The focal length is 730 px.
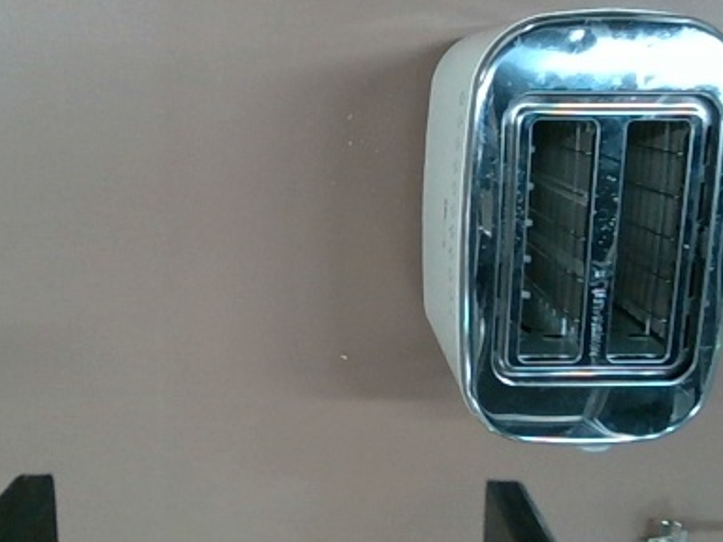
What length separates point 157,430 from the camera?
615mm

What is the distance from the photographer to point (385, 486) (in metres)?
0.64

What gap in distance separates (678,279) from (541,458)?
27.0cm

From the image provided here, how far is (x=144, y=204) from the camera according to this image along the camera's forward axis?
56.5 centimetres

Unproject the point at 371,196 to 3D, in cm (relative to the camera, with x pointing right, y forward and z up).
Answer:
(0.8, 57.5, 5.9)

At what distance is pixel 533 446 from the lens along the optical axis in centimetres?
64.0

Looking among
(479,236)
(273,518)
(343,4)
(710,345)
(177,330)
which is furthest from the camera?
(273,518)

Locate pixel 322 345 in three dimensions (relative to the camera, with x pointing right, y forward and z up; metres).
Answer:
(-0.032, 0.605, -0.061)

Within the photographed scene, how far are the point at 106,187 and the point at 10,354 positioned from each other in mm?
164

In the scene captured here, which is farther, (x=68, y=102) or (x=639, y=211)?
(x=68, y=102)

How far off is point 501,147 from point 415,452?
32.8 centimetres

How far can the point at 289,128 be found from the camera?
1.830 ft

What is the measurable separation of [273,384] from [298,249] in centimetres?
11.8

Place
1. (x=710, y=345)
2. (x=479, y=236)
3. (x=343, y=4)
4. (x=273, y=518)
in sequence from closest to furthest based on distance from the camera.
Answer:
(x=479, y=236) < (x=710, y=345) < (x=343, y=4) < (x=273, y=518)

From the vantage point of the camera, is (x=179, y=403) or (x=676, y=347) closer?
(x=676, y=347)

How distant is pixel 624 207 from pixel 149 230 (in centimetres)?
35.0

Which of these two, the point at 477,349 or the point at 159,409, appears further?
the point at 159,409

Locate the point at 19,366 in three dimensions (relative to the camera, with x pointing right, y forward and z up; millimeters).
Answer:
(-283, 593, -79)

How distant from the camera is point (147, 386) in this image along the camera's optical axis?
60.5 centimetres

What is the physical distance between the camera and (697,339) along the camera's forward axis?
1.413 feet

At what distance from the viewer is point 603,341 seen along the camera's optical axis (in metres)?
0.44

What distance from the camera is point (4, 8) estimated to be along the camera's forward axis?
52.1 centimetres

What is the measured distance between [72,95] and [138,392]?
9.74 inches
